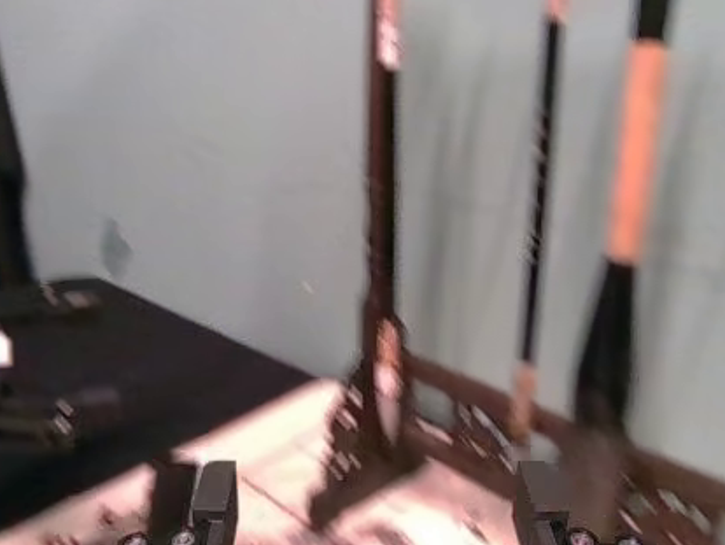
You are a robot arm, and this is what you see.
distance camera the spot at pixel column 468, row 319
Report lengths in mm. 499
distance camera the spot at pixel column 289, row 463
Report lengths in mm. 489
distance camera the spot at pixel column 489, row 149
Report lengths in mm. 452
